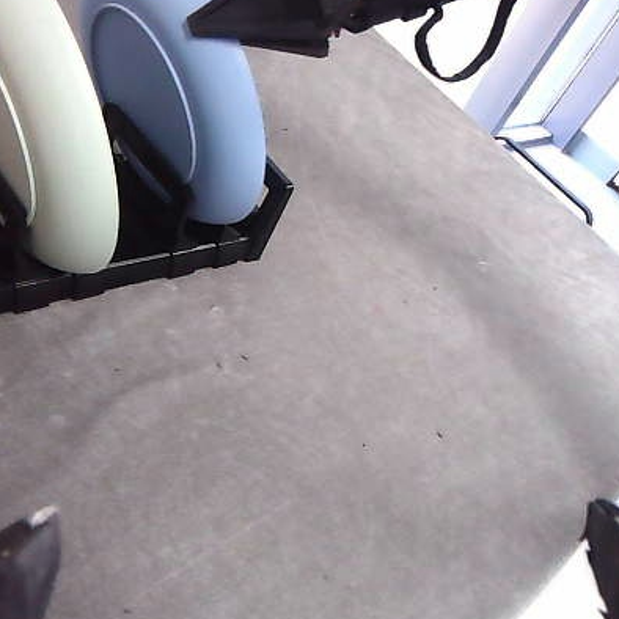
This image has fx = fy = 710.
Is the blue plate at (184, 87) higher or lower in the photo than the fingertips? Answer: Higher.
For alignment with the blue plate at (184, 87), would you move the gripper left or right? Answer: Left.
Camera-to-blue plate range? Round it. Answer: 43 centimeters.
